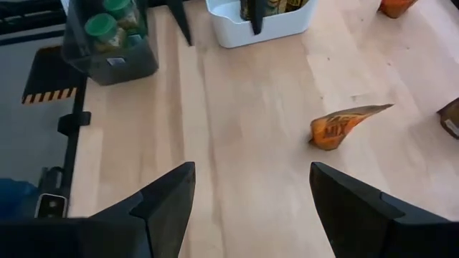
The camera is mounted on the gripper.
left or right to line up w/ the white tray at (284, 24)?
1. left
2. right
2
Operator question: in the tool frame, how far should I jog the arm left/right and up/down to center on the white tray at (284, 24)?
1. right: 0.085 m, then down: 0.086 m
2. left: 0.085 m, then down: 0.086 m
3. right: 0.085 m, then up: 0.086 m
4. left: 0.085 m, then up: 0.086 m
3
